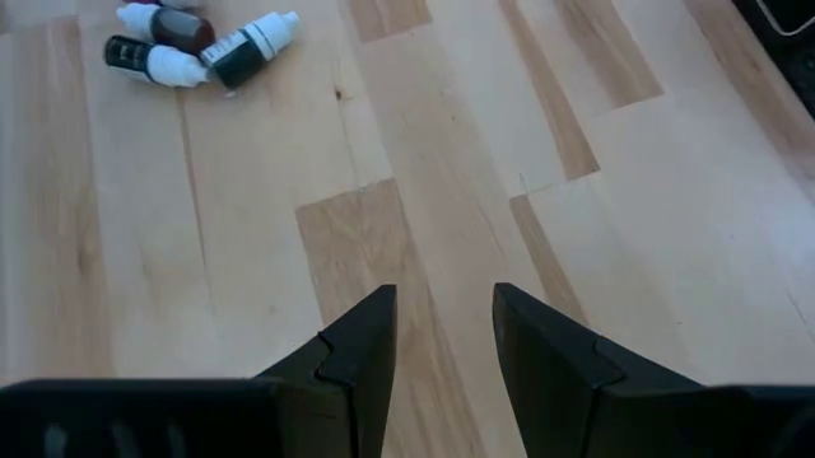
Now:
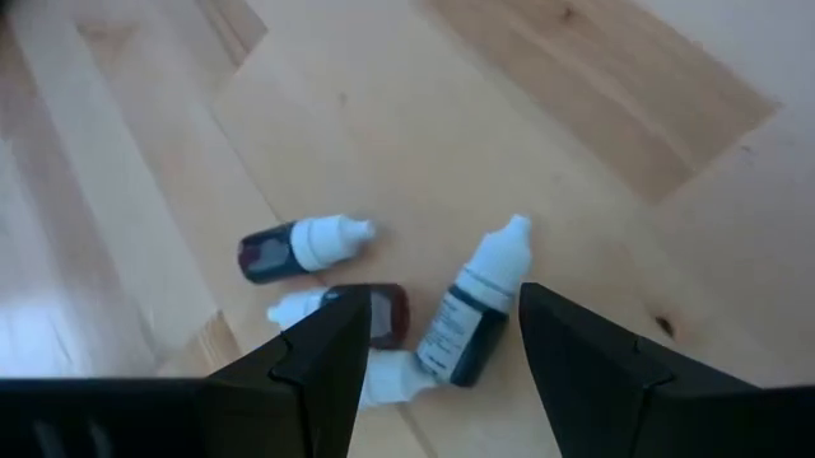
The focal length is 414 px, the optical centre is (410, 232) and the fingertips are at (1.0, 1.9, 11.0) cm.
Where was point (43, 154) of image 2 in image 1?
out of view
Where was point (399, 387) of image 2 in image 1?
[182, 68]
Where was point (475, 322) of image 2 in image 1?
[241, 41]
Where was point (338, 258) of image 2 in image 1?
out of view
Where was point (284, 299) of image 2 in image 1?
[129, 5]
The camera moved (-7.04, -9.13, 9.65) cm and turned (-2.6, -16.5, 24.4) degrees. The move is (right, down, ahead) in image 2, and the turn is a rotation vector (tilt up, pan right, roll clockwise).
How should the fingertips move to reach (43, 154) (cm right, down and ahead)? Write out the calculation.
In image 1: out of view, so can't triangulate
Depth by eye: about 23.3 cm
Right of the camera: about -20.9 cm
Down from the camera: about -4.5 cm
Offset = (right, down, depth) - fingertips = (-20.9, -4.5, 23.3) - (1.0, 1.9, 11.0) = (-21.9, -6.4, 12.3) cm
Between the fingers? no
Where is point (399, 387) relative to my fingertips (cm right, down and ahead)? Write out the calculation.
In image 1: (182, 68)
Lens distortion: small
Corrected for the turn = (182, 68) rotated by (2.6, 16.5, -24.4) degrees = (271, 142)
Disparity in y = 142 - 387 = -245 px
Pixels from centre = 142 - 232 = -90 px
Depth = (focal length * move down - pixels from centre * move ahead) / disparity = (414 * (-9.13) - (-90) * 9.65) / (-245) = (-3779.82 - (-868.5)) / (-245) = -2911.32 / (-245) = 11.9 cm
Right of the camera = (x - centre x) * depth / focal length = (399 - 410) * 11.9 / 414 = -0.3 cm
Down from the camera = (y - centre y) * depth / focal length = (387 - 232) * 11.9 / 414 = 4.5 cm
Offset = (right, down, depth) - fingertips = (-0.3, 4.5, 11.9) - (1.0, 1.9, 11.0) = (-1.3, 2.6, 0.9) cm
Between the fingers? no
